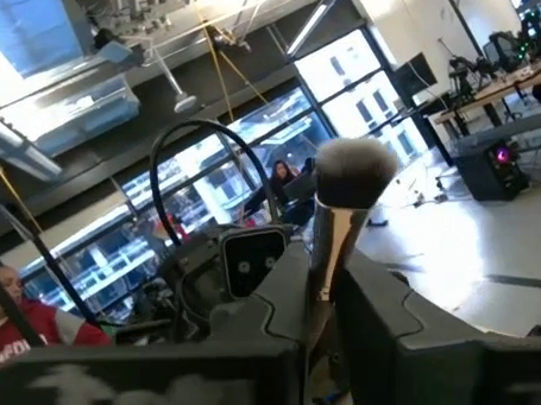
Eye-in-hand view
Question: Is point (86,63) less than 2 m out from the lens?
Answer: No.

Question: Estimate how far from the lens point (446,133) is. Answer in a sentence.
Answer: The camera is 3.80 m from point (446,133).

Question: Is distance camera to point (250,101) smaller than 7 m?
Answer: Yes.

